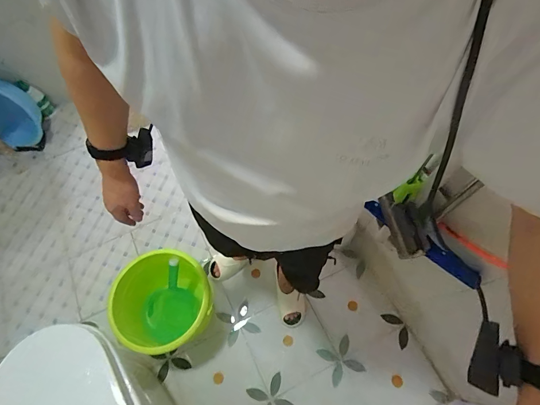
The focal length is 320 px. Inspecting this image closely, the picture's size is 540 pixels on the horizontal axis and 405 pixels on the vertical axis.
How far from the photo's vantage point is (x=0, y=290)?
53.07 inches

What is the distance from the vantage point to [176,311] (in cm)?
126.9

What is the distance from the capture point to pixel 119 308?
1.088 m

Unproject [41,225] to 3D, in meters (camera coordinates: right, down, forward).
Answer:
(-1.079, 0.110, 1.483)

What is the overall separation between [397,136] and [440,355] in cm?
123.5

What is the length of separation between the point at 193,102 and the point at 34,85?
1.788 m

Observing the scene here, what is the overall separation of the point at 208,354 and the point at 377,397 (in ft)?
2.136

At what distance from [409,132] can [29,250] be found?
66.17 inches

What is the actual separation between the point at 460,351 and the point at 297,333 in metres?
0.586

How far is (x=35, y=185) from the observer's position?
1.565 metres

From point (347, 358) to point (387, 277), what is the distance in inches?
14.21

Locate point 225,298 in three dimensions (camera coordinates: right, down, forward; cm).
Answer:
(-18.9, 40.5, 134.9)

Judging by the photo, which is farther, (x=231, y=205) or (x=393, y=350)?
(x=393, y=350)

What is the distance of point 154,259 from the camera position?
1209 millimetres

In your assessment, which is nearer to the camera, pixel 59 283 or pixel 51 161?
pixel 59 283

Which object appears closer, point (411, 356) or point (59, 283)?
point (411, 356)

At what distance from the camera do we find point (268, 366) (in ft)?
4.034

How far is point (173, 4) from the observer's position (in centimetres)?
19.7

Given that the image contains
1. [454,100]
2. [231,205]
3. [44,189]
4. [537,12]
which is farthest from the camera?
[44,189]

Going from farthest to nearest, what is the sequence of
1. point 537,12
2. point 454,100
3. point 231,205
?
point 231,205 > point 454,100 > point 537,12

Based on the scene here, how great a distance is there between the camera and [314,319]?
51.31 inches

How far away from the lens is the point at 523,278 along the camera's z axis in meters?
0.358

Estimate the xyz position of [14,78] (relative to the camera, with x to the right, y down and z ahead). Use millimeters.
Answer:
(-1166, -566, 1434)
